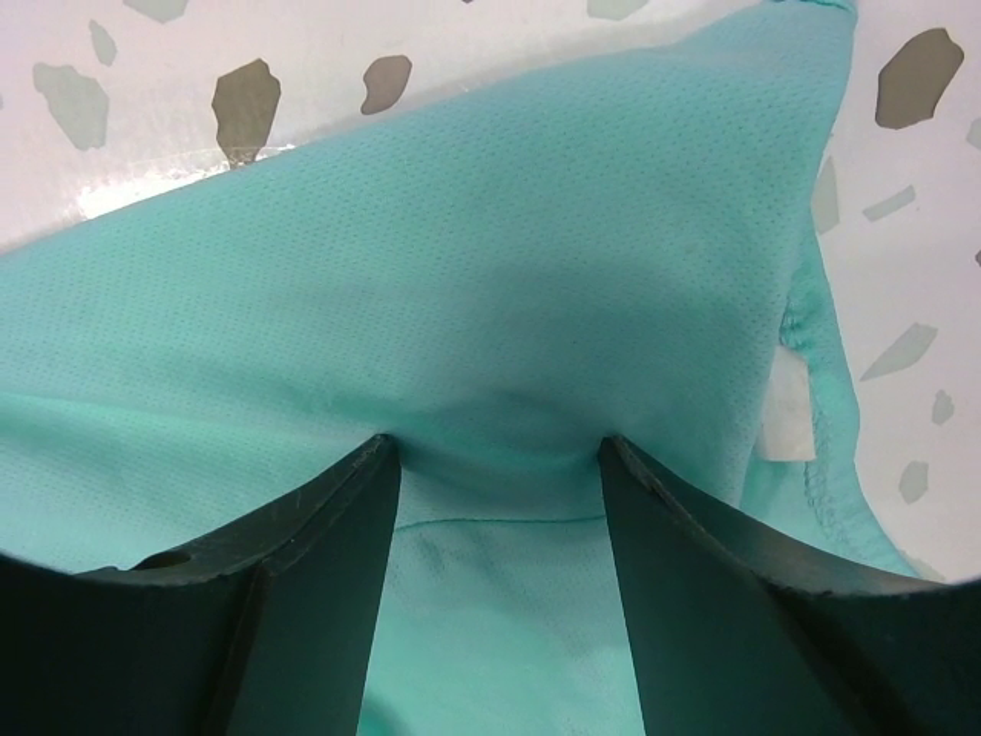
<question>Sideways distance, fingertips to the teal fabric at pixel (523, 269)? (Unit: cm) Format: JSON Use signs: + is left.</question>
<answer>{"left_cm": -0.6}</answer>
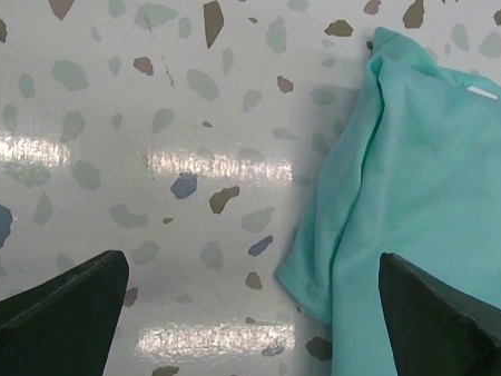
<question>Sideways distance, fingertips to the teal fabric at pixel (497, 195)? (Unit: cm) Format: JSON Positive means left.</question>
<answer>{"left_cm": -14.7}</answer>
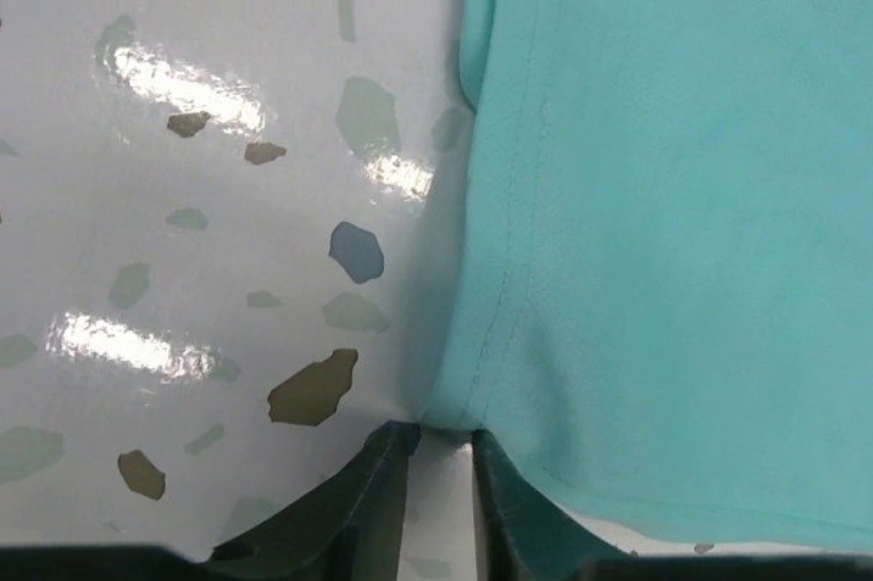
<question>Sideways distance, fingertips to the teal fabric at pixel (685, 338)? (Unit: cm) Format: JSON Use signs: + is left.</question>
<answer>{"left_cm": -7.5}</answer>
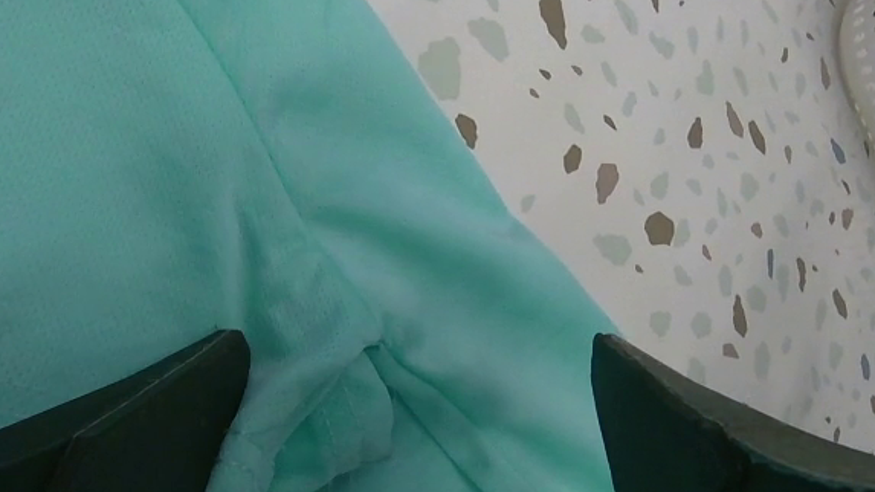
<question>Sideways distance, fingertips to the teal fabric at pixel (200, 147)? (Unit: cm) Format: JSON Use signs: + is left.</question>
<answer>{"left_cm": 5.1}</answer>
